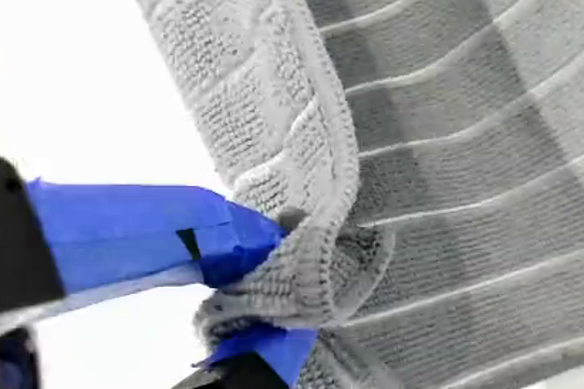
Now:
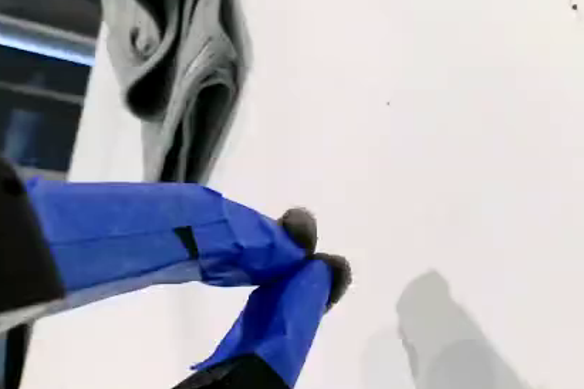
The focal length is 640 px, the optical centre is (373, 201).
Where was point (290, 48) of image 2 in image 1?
out of view
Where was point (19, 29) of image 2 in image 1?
out of view
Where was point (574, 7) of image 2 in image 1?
out of view
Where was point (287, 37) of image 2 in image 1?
out of view
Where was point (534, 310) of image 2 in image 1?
out of view
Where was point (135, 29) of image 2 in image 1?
out of view
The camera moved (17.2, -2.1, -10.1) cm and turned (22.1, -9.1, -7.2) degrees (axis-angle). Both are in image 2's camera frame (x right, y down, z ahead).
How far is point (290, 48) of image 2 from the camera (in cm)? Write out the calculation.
Match in image 1: out of view, so can't triangulate
Depth by eye ≈ 23.6 cm
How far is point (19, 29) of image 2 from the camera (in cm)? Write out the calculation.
Match in image 1: out of view, so can't triangulate
Depth by eye ≈ 260.9 cm
